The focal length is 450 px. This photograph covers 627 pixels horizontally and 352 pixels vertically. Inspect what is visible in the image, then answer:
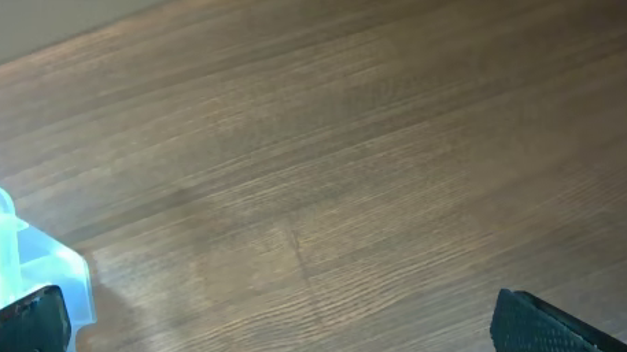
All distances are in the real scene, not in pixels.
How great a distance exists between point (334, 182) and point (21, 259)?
0.248 meters

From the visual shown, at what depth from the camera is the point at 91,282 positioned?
0.384 m

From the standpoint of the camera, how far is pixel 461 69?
1.459 ft

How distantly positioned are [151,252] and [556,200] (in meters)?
0.356

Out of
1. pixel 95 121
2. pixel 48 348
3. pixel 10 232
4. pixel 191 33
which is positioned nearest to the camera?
pixel 48 348

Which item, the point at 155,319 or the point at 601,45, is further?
the point at 601,45

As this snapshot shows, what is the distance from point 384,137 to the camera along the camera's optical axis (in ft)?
1.384

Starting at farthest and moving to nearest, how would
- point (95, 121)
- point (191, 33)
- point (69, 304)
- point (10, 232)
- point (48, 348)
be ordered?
point (191, 33) → point (95, 121) → point (69, 304) → point (10, 232) → point (48, 348)

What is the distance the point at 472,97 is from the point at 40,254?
15.55 inches

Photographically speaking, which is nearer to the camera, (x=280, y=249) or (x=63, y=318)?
(x=63, y=318)

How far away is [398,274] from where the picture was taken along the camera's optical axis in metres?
0.380

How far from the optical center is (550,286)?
373 mm

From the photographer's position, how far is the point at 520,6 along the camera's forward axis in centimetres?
46.8

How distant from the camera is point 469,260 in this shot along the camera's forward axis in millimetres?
381

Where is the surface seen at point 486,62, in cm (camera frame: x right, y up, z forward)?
(17.3, 11.4, 44.7)

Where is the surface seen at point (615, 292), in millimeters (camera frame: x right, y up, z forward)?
(239, -92, 370)

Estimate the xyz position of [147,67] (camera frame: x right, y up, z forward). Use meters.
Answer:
(-0.176, 0.115, 0.457)

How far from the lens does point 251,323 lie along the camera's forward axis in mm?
369

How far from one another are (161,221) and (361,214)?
180mm

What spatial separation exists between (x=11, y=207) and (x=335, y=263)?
0.243 meters

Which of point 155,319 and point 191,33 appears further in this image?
point 191,33

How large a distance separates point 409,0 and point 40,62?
0.409 metres

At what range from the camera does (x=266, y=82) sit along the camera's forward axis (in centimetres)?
44.6
